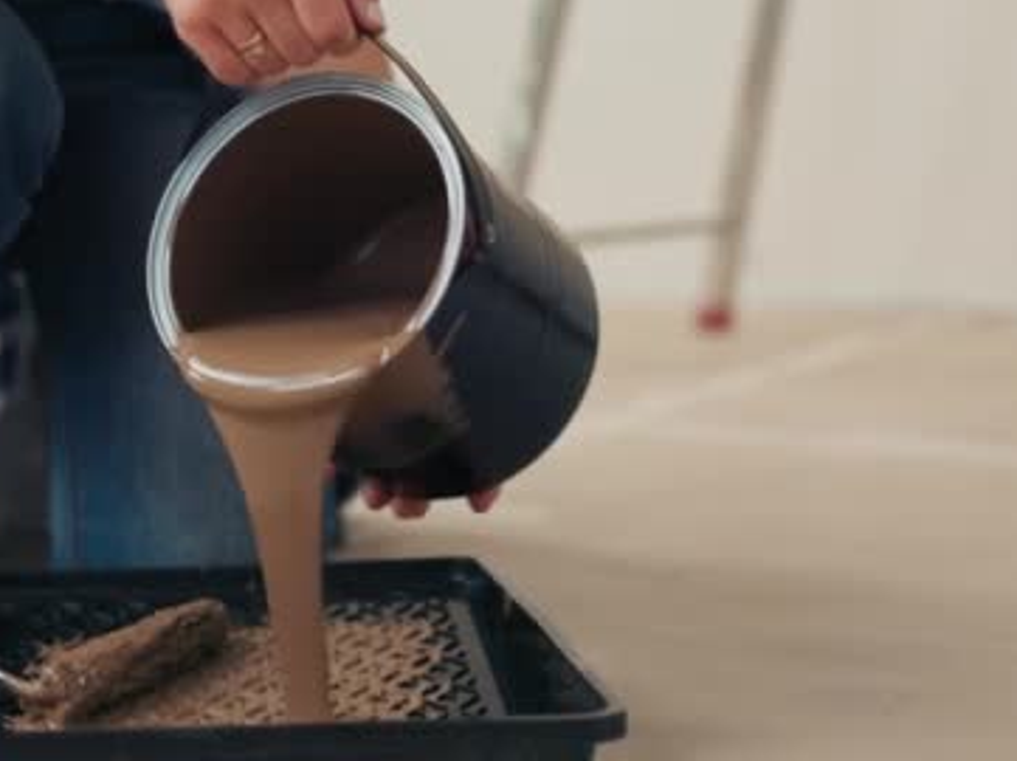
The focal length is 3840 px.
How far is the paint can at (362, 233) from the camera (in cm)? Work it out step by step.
Edges: (214, 124), (525, 469)
Actual size ~ 19.7 cm
Apparent size = sqrt((525 - 214)**2 + (469 - 124)**2) = 464 px
Distance from the camera = focal length * actual size / apparent size = 3840 * 19.7 / 464 = 163.0 cm
